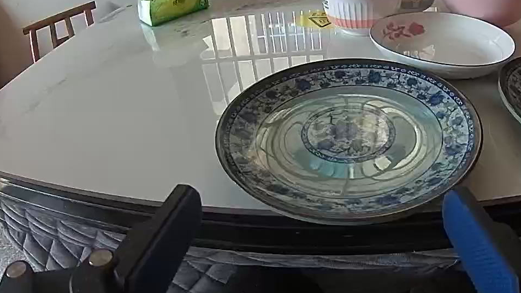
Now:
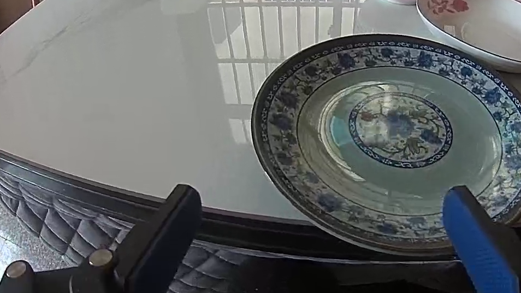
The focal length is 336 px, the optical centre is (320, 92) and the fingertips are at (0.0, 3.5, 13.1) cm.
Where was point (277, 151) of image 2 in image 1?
[239, 156]
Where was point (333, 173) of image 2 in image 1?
[286, 171]
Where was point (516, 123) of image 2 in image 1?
[457, 117]
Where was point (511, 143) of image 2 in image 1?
[451, 135]
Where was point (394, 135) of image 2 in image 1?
[340, 139]
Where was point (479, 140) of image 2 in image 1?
[421, 136]
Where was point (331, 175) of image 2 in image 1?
[284, 173]
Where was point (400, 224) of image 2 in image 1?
[337, 204]
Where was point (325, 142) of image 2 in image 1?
[281, 149]
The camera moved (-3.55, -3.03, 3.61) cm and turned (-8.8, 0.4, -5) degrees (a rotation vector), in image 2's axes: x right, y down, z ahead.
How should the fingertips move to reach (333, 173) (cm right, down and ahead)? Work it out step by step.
In image 1: (286, 171)
Lens distortion: small
Corrected for the turn = (286, 171) rotated by (8.8, -0.4, 5) degrees = (280, 115)
Disparity in y = 115 − 173 = -58 px
Pixels from centre = 115 − 92 = 23 px
Depth = (focal length × move down − pixels from centre × move ahead) / disparity = (336 × (-3.03) − 23 × 3.61) / (-58) = (-1018.08 − 83.03) / (-58) = -1101.11 / (-58) = 19.0 cm
Right of the camera = (x − centre x) × depth / focal length = (333 − 320) × 19.0 / 336 = 0.7 cm
Down from the camera = (y − centre y) × depth / focal length = (173 − 92) × 19.0 / 336 = 4.6 cm
Offset = (right, down, depth) − fingertips = (0.7, 4.6, 19.0) − (0.0, 3.5, 13.1) = (0.7, 1.1, 5.9) cm
Is that point where the fingertips would close? no
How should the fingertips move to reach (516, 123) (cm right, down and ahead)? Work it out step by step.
In image 1: (457, 117)
Lens distortion: too large to triangulate
Depth ≈ 19.5 cm
Right of the camera ≈ 13.0 cm
Down from the camera ≈ 2.1 cm
Offset = (right, down, depth) − fingertips = (13.0, 2.1, 19.5) − (0.0, 3.5, 13.1) = (13.0, -1.4, 6.4) cm
Is that point where the fingertips would close? no
